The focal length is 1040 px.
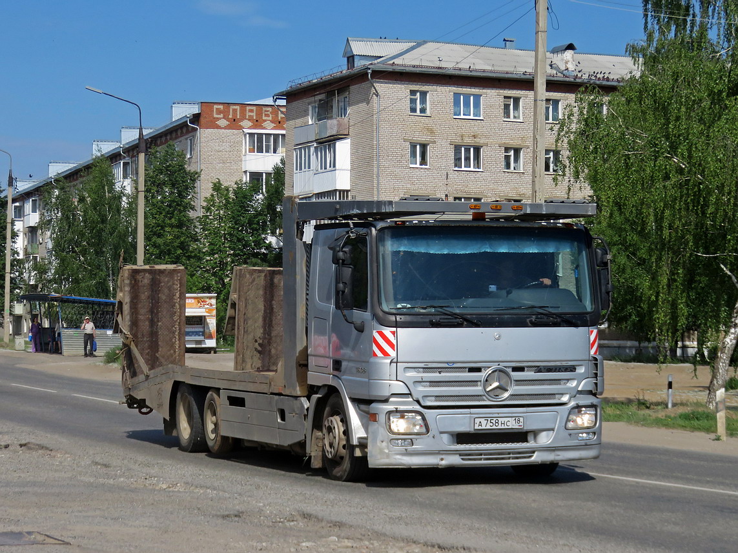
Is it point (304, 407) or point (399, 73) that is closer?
point (304, 407)

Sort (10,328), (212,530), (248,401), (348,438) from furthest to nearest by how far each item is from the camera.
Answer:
(10,328) > (248,401) > (348,438) > (212,530)

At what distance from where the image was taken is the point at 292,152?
62.7m

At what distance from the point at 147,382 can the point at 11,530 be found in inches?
263

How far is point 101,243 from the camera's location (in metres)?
65.4

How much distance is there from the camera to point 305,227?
10.8 m

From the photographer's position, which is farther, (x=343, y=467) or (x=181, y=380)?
(x=181, y=380)

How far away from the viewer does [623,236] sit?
2741cm

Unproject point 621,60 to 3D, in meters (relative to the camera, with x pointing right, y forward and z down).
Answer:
(16.10, 66.56, -13.75)

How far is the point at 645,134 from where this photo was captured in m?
20.1

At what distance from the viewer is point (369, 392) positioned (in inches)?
372

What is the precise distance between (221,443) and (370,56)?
49.7m

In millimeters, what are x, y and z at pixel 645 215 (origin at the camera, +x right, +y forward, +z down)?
(5281, 19906, -1157)

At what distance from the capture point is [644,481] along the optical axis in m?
10.3

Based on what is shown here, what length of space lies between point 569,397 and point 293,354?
284 cm

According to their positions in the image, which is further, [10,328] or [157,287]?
[10,328]

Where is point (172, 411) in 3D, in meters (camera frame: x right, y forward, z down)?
(-2.55, 13.58, 1.76)

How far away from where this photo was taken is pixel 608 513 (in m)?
8.30

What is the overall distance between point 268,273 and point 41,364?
102 feet

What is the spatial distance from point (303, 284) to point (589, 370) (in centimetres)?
299

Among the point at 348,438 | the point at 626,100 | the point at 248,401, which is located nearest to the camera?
the point at 348,438

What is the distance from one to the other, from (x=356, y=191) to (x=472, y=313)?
46309 millimetres

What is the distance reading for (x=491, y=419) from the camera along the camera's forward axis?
9453 mm
